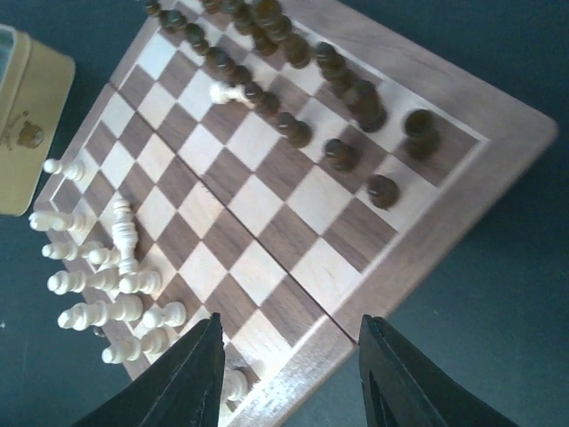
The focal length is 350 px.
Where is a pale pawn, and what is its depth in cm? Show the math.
Position in the image: (172, 316)
Opposite edges: (142, 316), (186, 313)
Span in the image = sqrt((186 - 142)^2 + (316 - 313)^2) = 44 px
Physical span: about 2.9 cm
Depth = focal length * physical span / span in the image = 350 * 2.9 / 44 = 23.1 cm
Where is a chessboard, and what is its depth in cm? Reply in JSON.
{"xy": [265, 237], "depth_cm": 21.3}
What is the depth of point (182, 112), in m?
0.26
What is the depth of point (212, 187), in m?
0.24
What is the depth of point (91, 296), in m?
0.28
